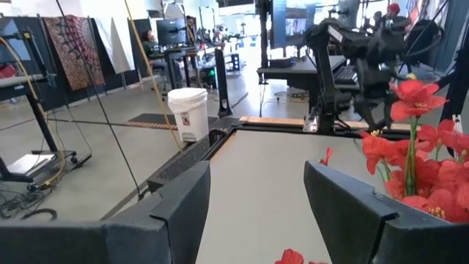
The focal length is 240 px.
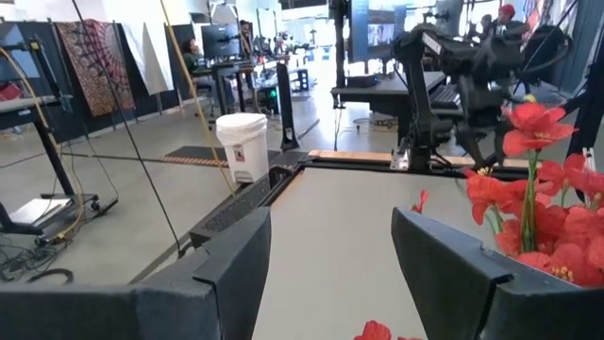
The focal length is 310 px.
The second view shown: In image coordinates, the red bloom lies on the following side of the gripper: right.
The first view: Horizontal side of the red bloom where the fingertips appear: left
